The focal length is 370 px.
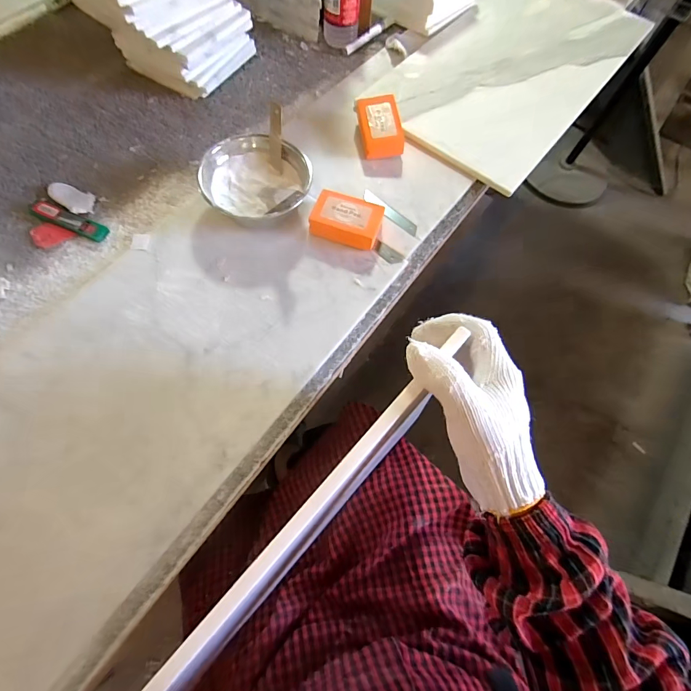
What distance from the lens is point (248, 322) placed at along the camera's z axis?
46.9 centimetres

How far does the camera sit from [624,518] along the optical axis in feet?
3.76

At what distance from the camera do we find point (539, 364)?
1.38m

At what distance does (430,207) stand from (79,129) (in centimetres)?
56.4

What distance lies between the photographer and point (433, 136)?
60.2 cm

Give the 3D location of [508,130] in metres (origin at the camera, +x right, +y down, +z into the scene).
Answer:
(0.267, -0.353, 0.619)

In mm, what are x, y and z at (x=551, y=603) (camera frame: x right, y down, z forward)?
(128, 160, 231)

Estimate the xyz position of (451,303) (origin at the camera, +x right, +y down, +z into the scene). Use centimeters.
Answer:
(42.6, -17.1, 150.7)

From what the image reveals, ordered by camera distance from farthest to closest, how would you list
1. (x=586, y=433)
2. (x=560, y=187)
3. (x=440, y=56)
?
(x=560, y=187) → (x=586, y=433) → (x=440, y=56)

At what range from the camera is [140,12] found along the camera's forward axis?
1.708 feet

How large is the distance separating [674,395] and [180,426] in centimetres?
152.6

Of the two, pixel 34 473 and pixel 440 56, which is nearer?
pixel 34 473

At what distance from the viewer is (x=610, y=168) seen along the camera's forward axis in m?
1.87

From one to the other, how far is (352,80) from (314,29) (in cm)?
14.5

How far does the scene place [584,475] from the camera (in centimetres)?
124.6

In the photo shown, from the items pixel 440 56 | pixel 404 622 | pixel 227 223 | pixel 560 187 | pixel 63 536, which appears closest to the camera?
pixel 63 536

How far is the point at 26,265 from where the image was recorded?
1.591ft

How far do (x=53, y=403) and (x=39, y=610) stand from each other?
7.92 inches

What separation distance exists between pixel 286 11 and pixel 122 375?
2.345 ft

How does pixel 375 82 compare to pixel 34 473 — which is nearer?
pixel 34 473

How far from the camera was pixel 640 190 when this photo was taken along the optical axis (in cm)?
183.9

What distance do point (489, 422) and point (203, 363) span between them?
0.33 m

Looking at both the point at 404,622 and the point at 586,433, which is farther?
the point at 586,433
